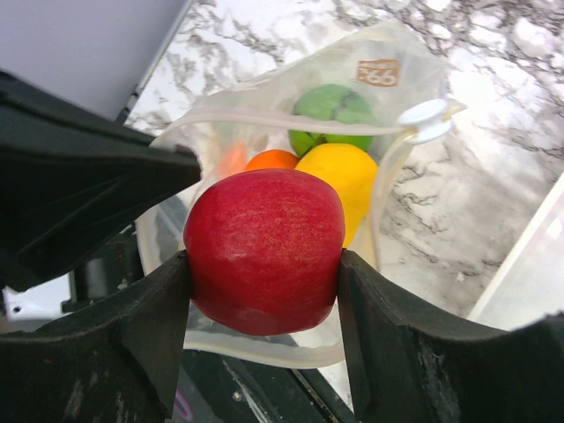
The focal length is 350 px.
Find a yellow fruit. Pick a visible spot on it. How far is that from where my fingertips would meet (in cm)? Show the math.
Where the fingertips would meet: at (271, 259), depth ≈ 14.9 cm
Yellow fruit: at (341, 165), depth ≈ 26.9 cm
Ahead = object depth - fingertip depth = 26.9 - 14.9 = 12.0 cm
Right of the fingertips ≈ 5.0 cm
Down from the fingertips ≈ -5.7 cm
Distance = √(ahead² + right² + down²) = √(12.0² + 5.0² + (-5.7)²) = 14.2 cm
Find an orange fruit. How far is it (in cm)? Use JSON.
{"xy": [273, 159], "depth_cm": 31.1}
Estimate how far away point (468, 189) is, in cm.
31.0
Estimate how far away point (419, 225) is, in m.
0.329
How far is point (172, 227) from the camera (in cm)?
45.2
